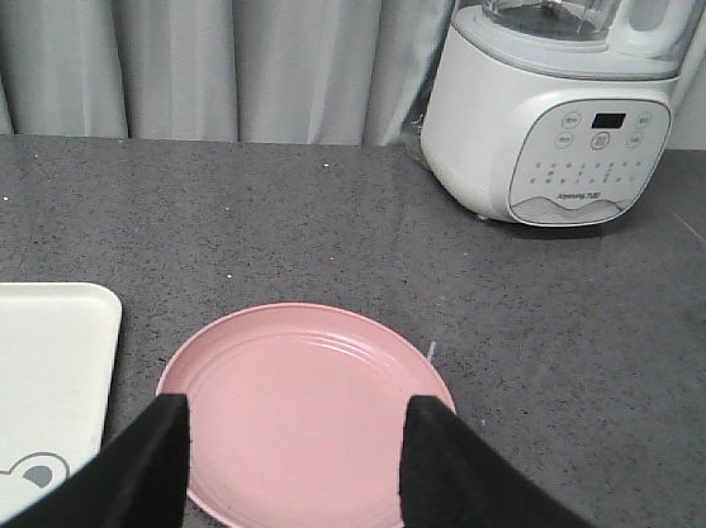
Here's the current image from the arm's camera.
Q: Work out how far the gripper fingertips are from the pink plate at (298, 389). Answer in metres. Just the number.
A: 0.330
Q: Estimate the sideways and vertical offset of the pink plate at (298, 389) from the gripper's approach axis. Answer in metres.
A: right by 0.002 / down by 0.160
